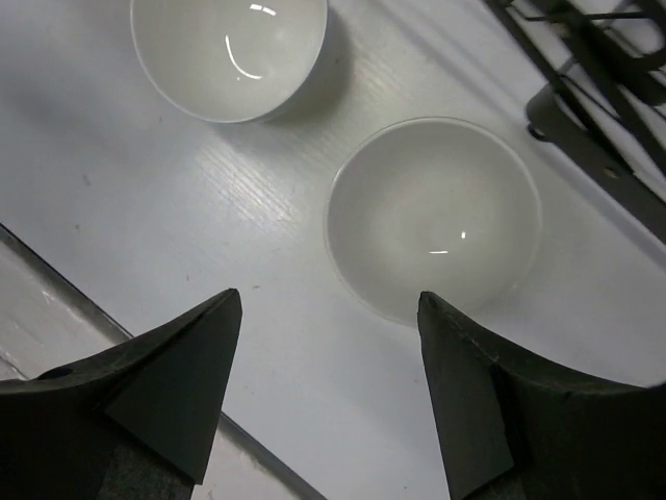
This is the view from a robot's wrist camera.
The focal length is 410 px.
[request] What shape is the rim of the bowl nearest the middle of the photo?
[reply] Its rim is round.
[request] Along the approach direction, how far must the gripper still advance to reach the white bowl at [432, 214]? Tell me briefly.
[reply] Something like 0.127 meters.
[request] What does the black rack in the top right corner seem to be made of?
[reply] Metal, probably wire or bars
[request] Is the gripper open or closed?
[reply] The gripper is open, with a wide gap between its two fingers.
